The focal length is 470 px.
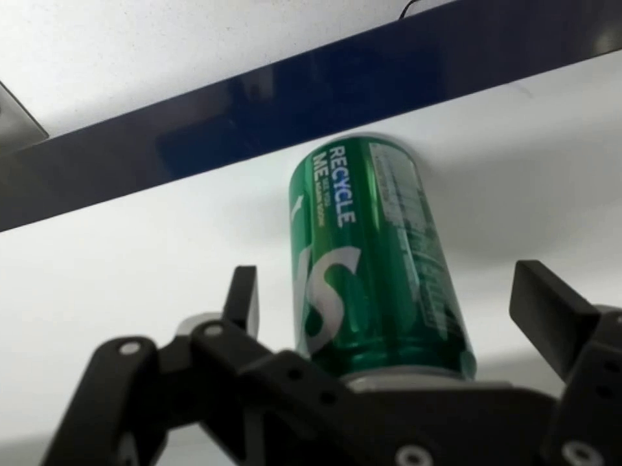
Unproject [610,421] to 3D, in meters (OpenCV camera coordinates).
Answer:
(0.047, 0.030, 0.077)

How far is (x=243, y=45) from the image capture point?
33.26 inches

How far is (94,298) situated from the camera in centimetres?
27.3

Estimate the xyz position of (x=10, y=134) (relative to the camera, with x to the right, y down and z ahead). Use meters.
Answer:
(-0.620, -0.202, 0.952)

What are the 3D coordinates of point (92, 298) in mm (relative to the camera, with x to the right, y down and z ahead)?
(-127, 38, 273)

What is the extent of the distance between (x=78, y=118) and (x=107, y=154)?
2.634 ft

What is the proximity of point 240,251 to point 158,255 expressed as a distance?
43 mm

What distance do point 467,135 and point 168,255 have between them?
156mm

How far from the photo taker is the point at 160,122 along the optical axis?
248mm

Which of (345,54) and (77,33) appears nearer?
(345,54)

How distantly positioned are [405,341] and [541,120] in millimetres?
123

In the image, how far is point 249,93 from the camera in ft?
0.782

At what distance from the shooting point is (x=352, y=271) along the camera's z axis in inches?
5.63

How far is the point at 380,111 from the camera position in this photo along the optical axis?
0.643 ft

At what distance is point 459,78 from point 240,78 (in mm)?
115

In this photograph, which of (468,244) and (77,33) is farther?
(77,33)

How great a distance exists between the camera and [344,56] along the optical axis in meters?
0.233

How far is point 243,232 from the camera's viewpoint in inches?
9.22

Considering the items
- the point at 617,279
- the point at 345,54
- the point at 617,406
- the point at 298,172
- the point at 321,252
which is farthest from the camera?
the point at 617,279

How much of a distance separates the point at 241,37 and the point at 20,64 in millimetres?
408

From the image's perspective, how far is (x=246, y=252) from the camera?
0.804 feet

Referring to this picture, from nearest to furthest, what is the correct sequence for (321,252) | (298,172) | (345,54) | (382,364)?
(382,364) → (321,252) → (298,172) → (345,54)

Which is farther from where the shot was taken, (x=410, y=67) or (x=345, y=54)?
(x=345, y=54)
